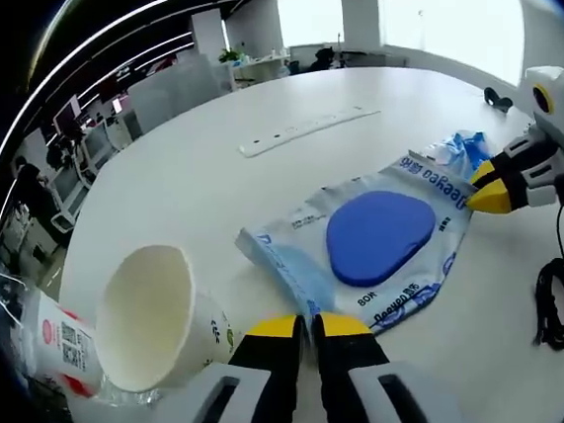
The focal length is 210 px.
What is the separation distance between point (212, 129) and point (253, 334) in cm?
43.8

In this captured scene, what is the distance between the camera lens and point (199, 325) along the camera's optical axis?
68mm

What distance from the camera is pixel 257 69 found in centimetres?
328.8

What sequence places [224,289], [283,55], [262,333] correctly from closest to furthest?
[262,333]
[224,289]
[283,55]

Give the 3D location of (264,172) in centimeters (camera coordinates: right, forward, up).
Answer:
(-2.2, 25.8, 4.9)

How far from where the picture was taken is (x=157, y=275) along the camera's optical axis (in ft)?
0.295

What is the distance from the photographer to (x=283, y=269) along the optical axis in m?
0.143

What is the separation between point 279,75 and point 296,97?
206.3cm

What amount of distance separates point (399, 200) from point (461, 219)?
6.7 cm

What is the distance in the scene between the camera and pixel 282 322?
93 mm

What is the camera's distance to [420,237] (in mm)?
140

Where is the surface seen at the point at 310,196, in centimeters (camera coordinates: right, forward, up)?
(2.9, 21.0, 1.6)

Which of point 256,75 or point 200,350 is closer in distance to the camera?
point 200,350

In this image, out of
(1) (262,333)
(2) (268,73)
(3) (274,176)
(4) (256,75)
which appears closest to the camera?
(1) (262,333)

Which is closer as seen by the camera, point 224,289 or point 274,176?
point 224,289

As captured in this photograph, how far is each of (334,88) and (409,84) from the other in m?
0.336

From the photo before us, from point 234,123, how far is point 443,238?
0.432 m

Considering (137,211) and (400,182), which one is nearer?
(400,182)

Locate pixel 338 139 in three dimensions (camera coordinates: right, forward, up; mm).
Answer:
(81, 287, 106)

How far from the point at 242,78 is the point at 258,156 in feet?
16.821

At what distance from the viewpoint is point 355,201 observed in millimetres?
178

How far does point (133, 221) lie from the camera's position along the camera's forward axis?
25.2 centimetres

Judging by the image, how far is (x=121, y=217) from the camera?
26.9 centimetres
